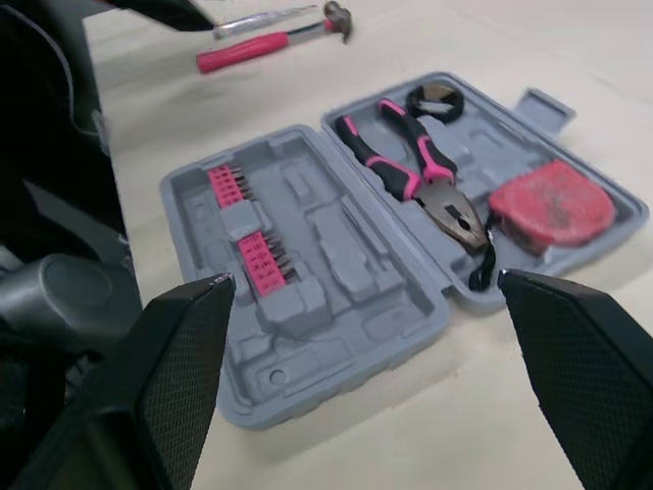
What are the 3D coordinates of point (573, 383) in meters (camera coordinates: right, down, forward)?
(0.044, 0.025, 0.072)

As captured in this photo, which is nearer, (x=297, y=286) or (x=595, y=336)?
(x=595, y=336)

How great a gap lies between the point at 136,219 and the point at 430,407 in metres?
0.247

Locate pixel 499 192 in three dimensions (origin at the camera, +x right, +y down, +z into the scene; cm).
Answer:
(10.2, -3.3, 24.3)

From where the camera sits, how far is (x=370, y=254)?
235 millimetres

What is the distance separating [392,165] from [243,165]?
0.116m

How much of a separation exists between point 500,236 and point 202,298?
198mm

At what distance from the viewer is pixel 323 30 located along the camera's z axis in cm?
46.8

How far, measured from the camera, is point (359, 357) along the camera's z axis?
7.52 inches

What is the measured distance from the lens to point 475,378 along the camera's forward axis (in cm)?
19.1

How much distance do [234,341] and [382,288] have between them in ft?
0.278

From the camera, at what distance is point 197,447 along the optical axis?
0.074 metres

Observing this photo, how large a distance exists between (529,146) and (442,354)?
16.3 centimetres

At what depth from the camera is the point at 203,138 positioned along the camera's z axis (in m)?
0.362

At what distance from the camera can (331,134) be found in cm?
31.1

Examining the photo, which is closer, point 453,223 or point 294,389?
point 294,389

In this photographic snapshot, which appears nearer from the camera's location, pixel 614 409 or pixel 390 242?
pixel 614 409

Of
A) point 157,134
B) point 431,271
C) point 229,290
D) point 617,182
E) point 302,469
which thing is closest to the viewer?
point 229,290

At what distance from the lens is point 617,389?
0.062m

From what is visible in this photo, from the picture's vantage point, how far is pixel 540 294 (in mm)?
84

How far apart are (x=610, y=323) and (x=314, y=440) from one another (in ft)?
0.490

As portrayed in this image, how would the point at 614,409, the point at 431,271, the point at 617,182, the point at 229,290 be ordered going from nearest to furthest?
the point at 614,409 < the point at 229,290 < the point at 431,271 < the point at 617,182

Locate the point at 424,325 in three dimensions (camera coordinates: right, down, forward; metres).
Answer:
(0.046, 0.039, 0.196)
